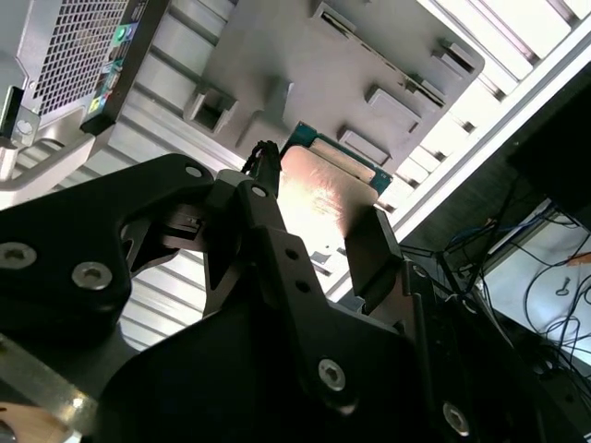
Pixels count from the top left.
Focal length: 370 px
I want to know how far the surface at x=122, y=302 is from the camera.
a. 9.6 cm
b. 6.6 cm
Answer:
b
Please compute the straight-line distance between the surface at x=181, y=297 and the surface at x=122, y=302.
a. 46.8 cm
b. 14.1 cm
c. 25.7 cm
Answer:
a
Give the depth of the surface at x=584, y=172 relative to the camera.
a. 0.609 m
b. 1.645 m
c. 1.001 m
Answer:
c
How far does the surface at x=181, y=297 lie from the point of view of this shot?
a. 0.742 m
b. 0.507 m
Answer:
b
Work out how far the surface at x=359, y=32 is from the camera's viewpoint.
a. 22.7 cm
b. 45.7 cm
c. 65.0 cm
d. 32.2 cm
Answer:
d
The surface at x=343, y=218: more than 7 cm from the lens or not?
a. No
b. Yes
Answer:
b
